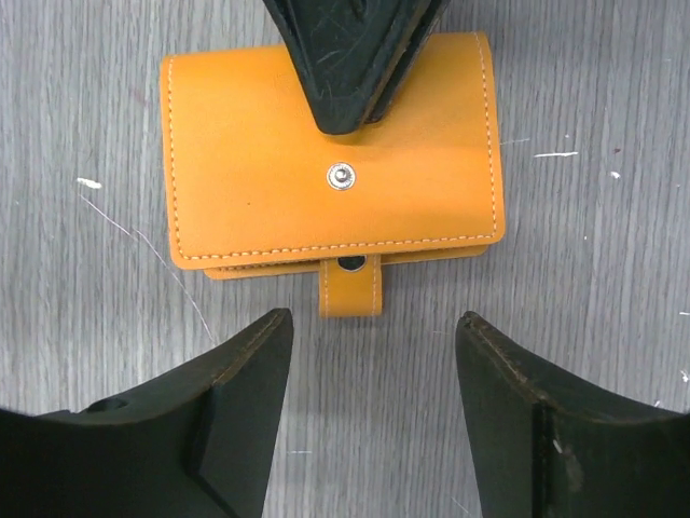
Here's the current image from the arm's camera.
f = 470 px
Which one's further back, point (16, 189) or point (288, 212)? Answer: point (16, 189)
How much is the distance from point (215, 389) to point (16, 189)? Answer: 0.136 m
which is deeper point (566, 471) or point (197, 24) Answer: point (197, 24)
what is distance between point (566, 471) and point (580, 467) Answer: 0.004 m
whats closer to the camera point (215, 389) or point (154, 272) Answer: point (215, 389)
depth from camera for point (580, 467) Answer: 0.056 m
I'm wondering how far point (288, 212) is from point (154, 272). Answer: 0.063 m
